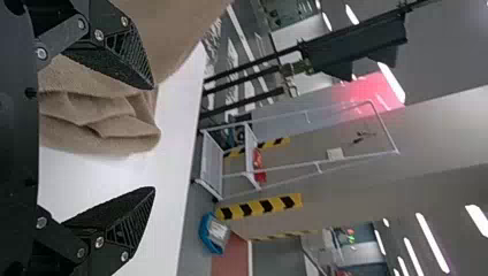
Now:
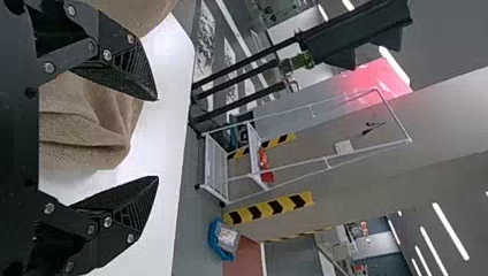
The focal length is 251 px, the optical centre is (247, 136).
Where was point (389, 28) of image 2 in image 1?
[385, 45]
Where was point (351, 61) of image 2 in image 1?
[349, 73]
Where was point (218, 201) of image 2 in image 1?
[211, 197]
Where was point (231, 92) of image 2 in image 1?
[231, 93]
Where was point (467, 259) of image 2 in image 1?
[448, 272]
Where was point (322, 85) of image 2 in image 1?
[320, 93]
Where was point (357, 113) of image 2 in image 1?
[350, 122]
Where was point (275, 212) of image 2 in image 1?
[265, 210]
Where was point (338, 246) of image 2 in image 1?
[324, 252]
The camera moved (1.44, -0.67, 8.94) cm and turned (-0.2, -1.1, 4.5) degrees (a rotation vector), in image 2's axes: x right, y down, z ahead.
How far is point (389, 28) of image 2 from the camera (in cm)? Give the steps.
Match in image 1: (385, 45)
Lens distortion: small
With the camera's turn undone = (385, 45) rotated by (0.2, 1.1, -4.5) degrees = (384, 32)
Shift in x = 384 - 389 = -5 px, too small to triangulate
Depth ≈ 169.6 cm
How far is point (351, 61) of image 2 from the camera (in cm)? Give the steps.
Match in image 1: (349, 73)
Lens distortion: small
With the camera's turn undone = (349, 73) rotated by (0.2, 1.1, -4.5) degrees = (349, 63)
Shift in x = 349 - 351 = -2 px, too small to triangulate
Depth ≈ 194.3 cm
